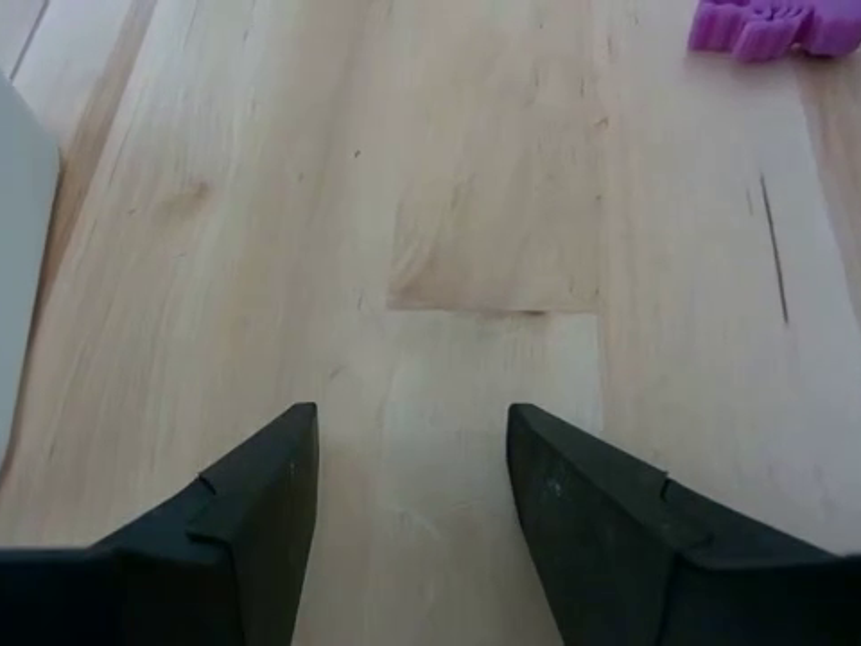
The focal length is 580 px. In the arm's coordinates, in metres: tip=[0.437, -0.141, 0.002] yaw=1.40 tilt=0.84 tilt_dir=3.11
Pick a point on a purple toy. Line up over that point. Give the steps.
Purple toy: at (748, 27)
Going straight down, the gripper lands at: (417, 436)
Gap right in the image ≈ 0.079 m
Gap up in the image ≈ 0.086 m
Image right, in the arm's axes = (cos(yaw), sin(yaw)) = (cos(1.40), sin(1.40)) = (0.170, 0.985)
Image up, in the arm's axes = (-sin(yaw), cos(yaw)) = (-0.985, 0.170)
Move = gap right · image right + gap up · image up = 0.079 · (0.170, 0.985) + 0.086 · (-0.985, 0.170) = (-0.071, 0.092) m
New position = tip + move = (0.437, -0.141) + (-0.071, 0.092) = (0.366, -0.049) m
Distance to move = √((-0.071)² + 0.092²) = 0.116 m
Lined up before the move (within 0.02 m)? 0.116 ≥ 0.02, so no
